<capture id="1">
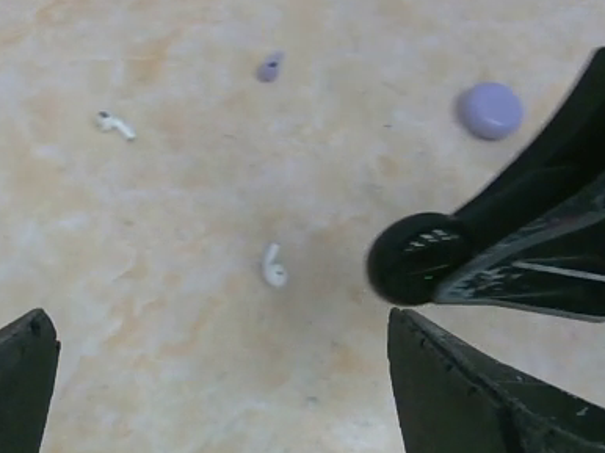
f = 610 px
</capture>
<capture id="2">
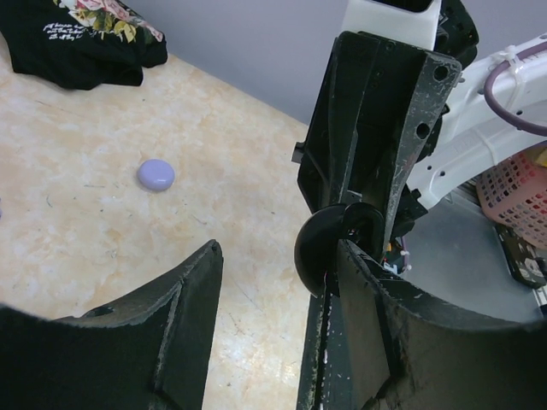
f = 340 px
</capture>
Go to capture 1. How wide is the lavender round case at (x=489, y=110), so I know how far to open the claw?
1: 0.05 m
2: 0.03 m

1: 0.05 m

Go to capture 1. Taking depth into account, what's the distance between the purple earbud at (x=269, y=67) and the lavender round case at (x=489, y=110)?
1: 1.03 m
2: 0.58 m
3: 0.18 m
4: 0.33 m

3: 0.18 m

